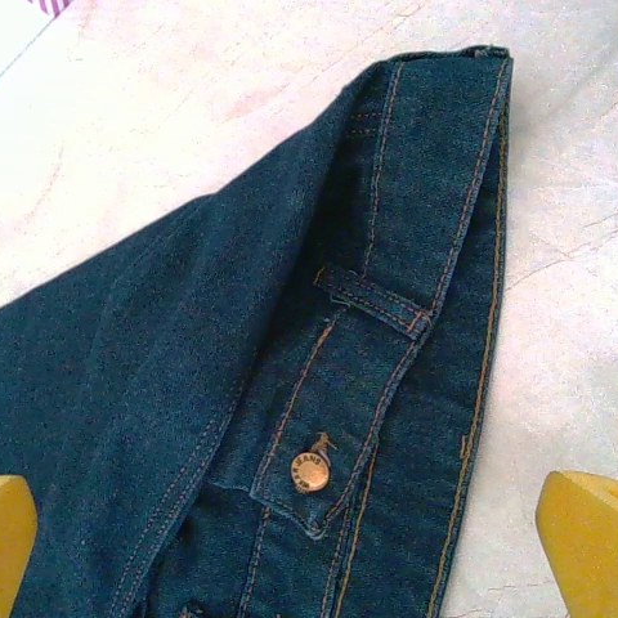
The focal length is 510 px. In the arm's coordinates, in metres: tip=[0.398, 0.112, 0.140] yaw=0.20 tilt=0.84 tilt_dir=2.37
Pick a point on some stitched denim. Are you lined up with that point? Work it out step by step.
Stitched denim: at (314, 299)
Spot straight below the gripper: (449, 455)
Offset right in the image ≈ -0.050 m
Offset up in the image ≈ 0.065 m
Image right, in the arm's axes = (cos(yaw), sin(yaw)) = (cos(0.20), sin(0.20)) = (0.980, 0.199)
Image up, in the arm's axes = (-sin(yaw), cos(yaw)) = (-0.199, 0.980)
Move = offset right × image right + offset up × image up = -0.050 × (0.980, 0.199) + 0.065 × (-0.199, 0.980) = (-0.062, 0.054) m
New position = tip + move = (0.398, 0.112) + (-0.062, 0.054) = (0.336, 0.166) m
Distance to move = √((-0.062)² + 0.054²) = 0.082 m
Lined up (within 0.02 m)? 0.082 ≥ 0.02, so no
